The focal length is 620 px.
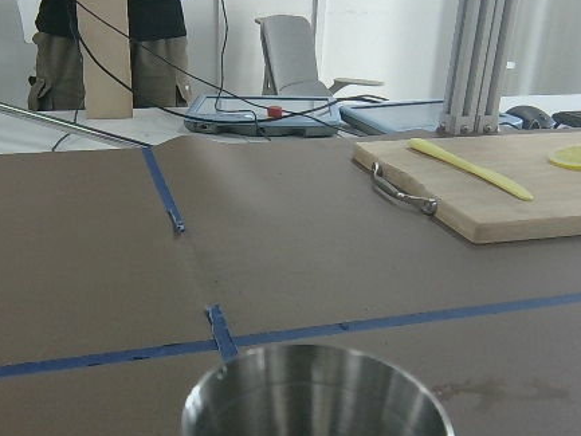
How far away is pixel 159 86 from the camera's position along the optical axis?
1590 mm

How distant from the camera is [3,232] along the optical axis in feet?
1.516

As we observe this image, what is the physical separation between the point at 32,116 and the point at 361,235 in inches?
28.24

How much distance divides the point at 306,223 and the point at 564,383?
0.236m

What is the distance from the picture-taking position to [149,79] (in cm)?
157.6

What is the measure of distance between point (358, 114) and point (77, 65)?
72.0cm

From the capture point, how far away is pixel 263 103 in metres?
1.284

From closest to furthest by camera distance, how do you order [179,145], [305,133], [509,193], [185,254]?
1. [185,254]
2. [509,193]
3. [179,145]
4. [305,133]

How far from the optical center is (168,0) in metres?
1.561

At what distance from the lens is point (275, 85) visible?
2.180 m

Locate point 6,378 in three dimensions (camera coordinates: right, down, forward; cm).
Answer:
(-14.2, 8.0, 30.0)

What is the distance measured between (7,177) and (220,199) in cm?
21.0

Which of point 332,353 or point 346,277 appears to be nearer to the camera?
point 332,353

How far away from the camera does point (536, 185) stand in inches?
22.26

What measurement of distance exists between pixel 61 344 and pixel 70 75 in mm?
1292

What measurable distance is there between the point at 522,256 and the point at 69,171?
1.367ft

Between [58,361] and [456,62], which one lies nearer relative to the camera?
[58,361]

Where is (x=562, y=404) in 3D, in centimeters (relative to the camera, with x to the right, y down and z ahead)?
(13.2, 9.1, 30.8)

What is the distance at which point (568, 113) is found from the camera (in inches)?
54.59

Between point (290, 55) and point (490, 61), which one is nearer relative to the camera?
point (490, 61)

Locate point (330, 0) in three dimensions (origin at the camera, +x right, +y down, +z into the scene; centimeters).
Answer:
(16.4, -89.7, 263.0)

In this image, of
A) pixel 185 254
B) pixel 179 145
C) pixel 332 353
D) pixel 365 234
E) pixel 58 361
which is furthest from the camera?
pixel 179 145

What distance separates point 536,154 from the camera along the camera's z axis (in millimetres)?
664
